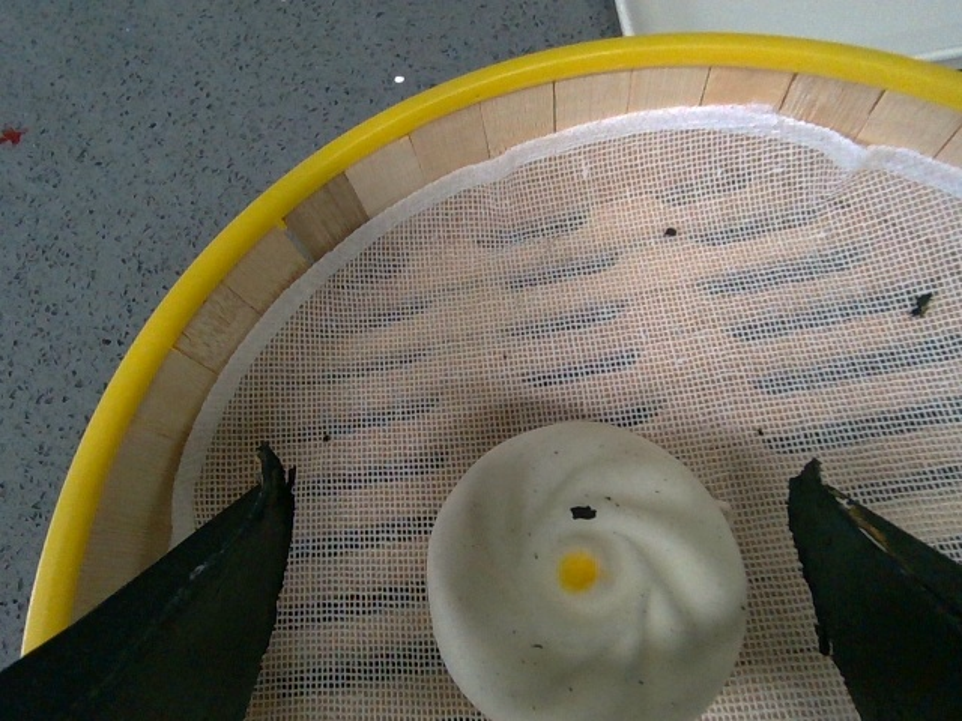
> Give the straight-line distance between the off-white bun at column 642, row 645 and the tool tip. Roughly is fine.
3 centimetres.
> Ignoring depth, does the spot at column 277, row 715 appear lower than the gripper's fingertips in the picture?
Yes.
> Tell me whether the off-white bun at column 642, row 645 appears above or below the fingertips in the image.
Below.
